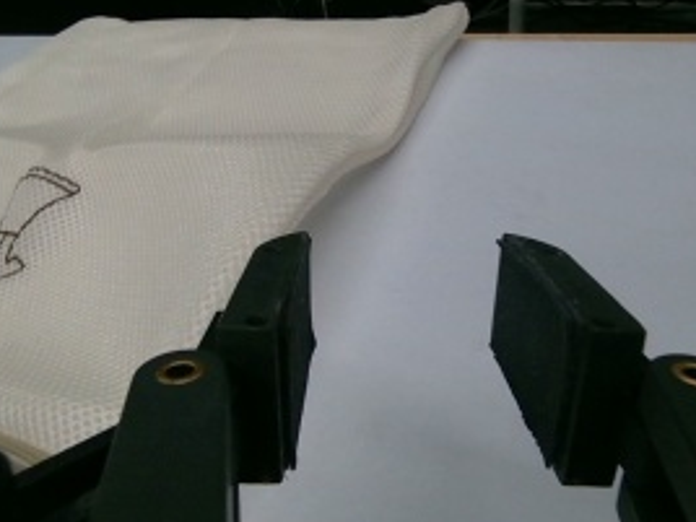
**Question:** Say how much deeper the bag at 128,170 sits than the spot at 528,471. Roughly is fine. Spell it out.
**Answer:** Five inches.

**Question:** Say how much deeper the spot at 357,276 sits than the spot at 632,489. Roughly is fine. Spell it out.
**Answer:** Eight inches.

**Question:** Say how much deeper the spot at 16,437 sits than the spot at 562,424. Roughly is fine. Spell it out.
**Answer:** Six inches.

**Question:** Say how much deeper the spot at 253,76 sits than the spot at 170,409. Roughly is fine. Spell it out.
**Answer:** Fourteen inches.

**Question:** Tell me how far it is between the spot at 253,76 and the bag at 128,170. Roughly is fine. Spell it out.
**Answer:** Six inches.

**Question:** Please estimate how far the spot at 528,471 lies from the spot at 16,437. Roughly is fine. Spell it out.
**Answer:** Eight inches.

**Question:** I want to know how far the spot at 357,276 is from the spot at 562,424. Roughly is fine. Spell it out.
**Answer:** Eight inches.

